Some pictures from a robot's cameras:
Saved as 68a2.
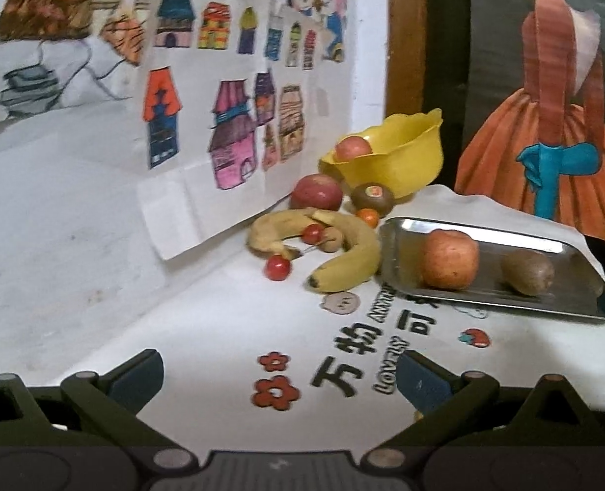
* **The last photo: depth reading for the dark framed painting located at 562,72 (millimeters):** 686
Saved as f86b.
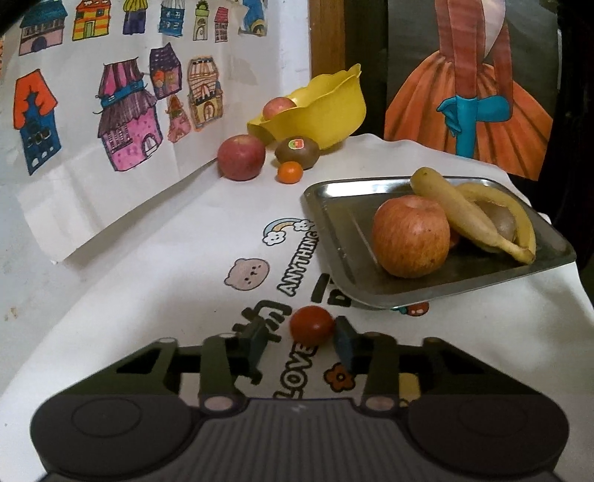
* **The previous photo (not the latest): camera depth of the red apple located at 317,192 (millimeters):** 486
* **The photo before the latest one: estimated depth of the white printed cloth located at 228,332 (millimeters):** 278
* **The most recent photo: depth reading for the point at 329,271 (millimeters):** 219
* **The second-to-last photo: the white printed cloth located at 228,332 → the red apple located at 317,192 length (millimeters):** 262
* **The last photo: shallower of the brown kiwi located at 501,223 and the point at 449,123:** brown kiwi located at 501,223
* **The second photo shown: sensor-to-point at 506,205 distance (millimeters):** 242
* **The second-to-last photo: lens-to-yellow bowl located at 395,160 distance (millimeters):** 514
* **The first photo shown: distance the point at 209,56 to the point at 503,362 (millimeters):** 368
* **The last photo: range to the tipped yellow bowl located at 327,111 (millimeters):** 367
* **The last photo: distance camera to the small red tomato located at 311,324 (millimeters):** 151
